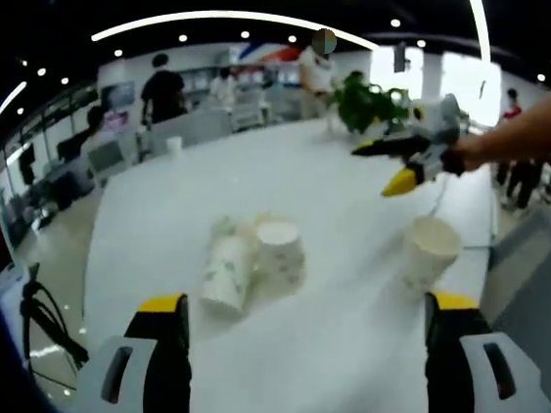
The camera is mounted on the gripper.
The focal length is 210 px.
point [393, 250] z-depth (cm) = 29.9
camera-nearest of point [260, 56] and point [430, 100] = point [430, 100]
depth margin point [203, 82] over the white table at [339, 358] (cm) = 394.8
depth reading for point [211, 258] (cm) = 25.0
front-most of point [342, 134], point [471, 225] = point [471, 225]
dist the white table at [339, 358] to point [203, 82] (cm) = 533.3
